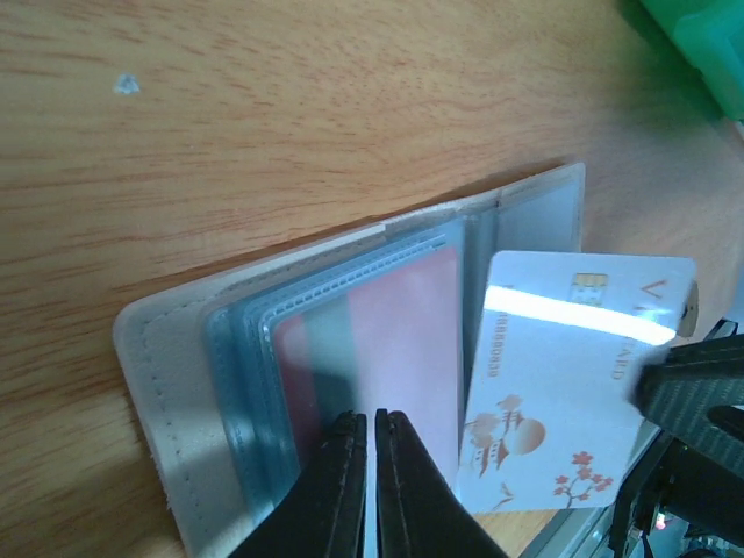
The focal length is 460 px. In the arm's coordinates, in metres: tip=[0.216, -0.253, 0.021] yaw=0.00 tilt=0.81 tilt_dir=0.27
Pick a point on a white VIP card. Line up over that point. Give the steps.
White VIP card: pixel (572, 324)
Where the gripper would land: (350, 424)
Error right in the image ≈ 0.059 m
Error up in the image ≈ 0.014 m
Image right, in the arm's axes = (cos(yaw), sin(yaw)) = (cos(0.00), sin(0.00)) = (1.000, 0.000)
Image up, in the arm's axes = (-sin(yaw), cos(yaw)) = (0.000, 1.000)
Move = error right × image right + error up × image up = 0.059 × (1.000, 0.000) + 0.014 × (0.000, 1.000) = (0.059, 0.014) m
Goal = tip + move = (0.216, -0.253) + (0.059, 0.014) = (0.275, -0.239) m
Length of the move = √(0.059² + 0.014²) = 0.061 m
Lined up already (within 0.02 m)? 0.061 ≥ 0.02, so no
